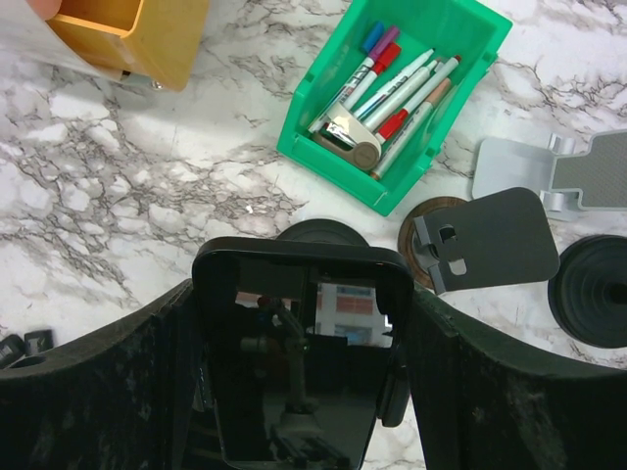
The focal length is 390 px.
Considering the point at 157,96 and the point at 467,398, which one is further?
the point at 157,96

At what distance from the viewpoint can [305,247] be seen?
123mm

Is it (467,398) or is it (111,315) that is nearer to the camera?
(467,398)

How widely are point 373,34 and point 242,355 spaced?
0.339m

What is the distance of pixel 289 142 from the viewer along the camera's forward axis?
339 millimetres

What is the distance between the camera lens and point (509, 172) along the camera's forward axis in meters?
0.377

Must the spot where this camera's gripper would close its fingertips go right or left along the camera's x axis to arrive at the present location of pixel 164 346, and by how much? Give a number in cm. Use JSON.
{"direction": "left", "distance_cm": 3.6}

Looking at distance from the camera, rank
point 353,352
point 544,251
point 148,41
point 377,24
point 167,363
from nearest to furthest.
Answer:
point 167,363 < point 353,352 < point 148,41 < point 544,251 < point 377,24

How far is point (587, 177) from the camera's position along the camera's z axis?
31.4cm

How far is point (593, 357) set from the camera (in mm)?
384

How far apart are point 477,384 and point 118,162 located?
1.304ft

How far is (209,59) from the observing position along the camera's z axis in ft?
1.250

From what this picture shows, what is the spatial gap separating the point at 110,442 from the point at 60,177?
38.5 cm

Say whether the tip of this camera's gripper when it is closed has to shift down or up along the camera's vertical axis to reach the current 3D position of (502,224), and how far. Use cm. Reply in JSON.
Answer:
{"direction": "up", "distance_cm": 2.9}

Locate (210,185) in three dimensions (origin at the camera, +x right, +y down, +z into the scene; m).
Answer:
(-0.106, -0.052, 0.381)

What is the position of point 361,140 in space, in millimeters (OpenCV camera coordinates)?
(41, -88, 347)

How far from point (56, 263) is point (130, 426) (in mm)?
368

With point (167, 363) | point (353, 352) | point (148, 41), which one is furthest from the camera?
point (148, 41)

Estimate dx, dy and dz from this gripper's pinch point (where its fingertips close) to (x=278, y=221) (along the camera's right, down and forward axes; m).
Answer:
(-0.032, -0.035, 0.233)

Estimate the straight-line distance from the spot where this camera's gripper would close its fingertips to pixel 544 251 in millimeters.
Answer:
192

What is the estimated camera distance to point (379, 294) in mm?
126

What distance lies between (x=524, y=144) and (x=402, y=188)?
15.3 centimetres

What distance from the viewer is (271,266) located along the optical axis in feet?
0.395

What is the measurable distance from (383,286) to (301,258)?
28mm

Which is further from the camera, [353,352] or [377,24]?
[377,24]

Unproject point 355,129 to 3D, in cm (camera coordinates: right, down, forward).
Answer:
(3.5, -9.7, 34.5)

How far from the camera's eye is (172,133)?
15.00 inches
